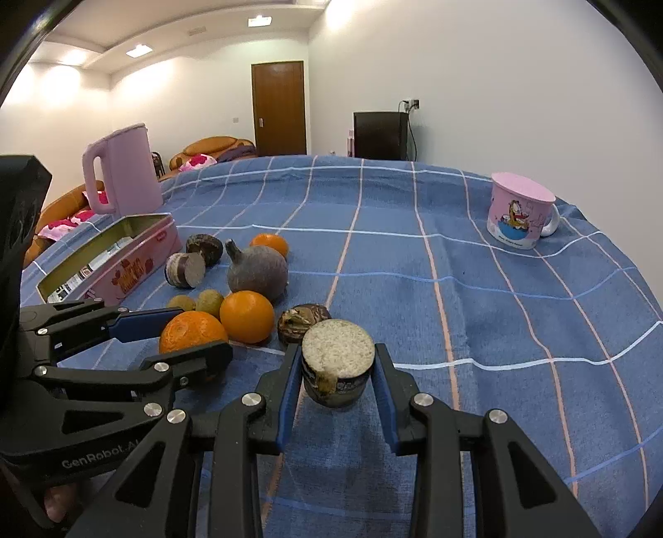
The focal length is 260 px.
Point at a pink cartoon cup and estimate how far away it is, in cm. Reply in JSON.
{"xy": [521, 204], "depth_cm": 24.5}
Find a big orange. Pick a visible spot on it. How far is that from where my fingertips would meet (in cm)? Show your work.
Where the fingertips would meet: at (336, 355), depth ≈ 12.9 cm
Big orange: at (245, 313), depth ≈ 15.4 cm
Forward = object depth - fingertip depth = 15.4 - 12.9 = 2.5 cm
Right of the fingertips ≈ -5.8 cm
Down from the fingertips ≈ -1.9 cm
Distance = √(forward² + right² + down²) = √(2.5² + (-5.8)² + (-1.9)²) = 6.6 cm
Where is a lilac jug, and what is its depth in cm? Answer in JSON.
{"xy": [129, 176], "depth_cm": 37.2}
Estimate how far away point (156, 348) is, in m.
0.15
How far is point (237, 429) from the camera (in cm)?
6.1
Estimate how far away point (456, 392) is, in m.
0.13
